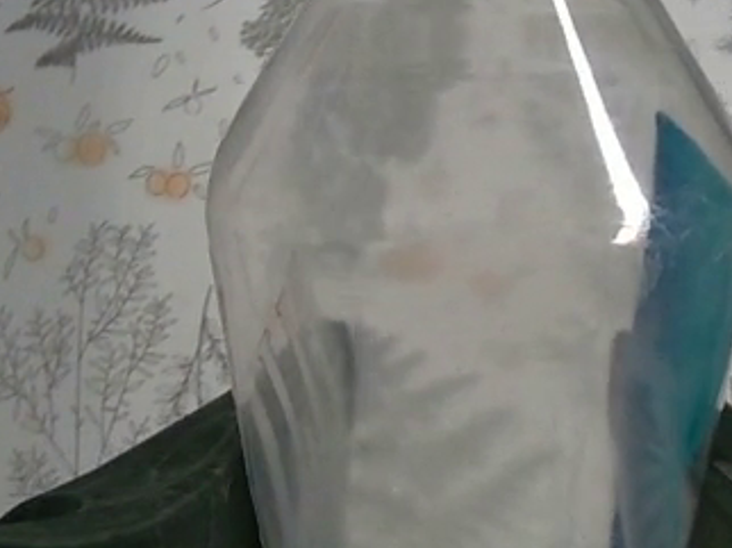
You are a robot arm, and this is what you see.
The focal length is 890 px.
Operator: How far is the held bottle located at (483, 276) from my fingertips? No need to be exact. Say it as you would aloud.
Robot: eight centimetres
